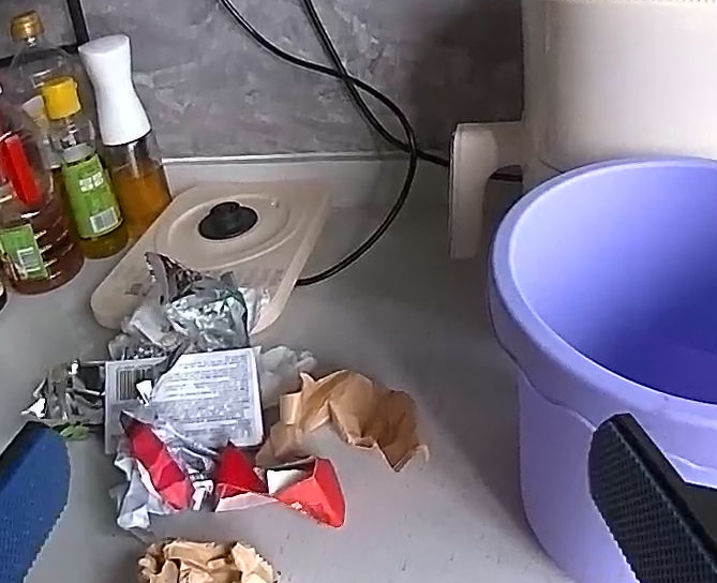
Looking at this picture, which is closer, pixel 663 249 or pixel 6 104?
pixel 663 249

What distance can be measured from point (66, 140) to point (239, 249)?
204 millimetres

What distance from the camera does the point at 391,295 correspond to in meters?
0.533

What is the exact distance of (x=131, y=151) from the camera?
617mm

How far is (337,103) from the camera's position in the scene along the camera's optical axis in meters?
0.619

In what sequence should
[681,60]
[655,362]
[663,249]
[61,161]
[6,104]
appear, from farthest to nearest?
1. [61,161]
2. [6,104]
3. [655,362]
4. [663,249]
5. [681,60]

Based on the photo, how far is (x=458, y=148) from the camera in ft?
1.527

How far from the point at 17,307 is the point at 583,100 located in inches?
20.90

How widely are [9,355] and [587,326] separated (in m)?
0.467

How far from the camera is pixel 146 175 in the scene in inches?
25.12

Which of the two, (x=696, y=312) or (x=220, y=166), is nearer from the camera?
(x=696, y=312)

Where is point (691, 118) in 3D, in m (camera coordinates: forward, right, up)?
(0.328, 0.189, 0.093)

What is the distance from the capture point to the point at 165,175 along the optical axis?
0.659m

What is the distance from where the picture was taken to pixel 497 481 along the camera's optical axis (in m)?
0.373

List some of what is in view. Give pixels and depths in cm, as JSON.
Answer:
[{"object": "empty purple bucket", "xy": [702, 346], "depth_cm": 36.0}, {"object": "crumpled brown paper", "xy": [198, 582], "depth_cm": 32.5}, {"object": "white labelled packet", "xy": [198, 389], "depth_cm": 40.9}]

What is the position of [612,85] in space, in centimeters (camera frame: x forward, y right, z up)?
(33.5, 14.3, 11.2)

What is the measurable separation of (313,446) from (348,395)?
0.040 m

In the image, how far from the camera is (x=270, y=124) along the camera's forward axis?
0.646 meters
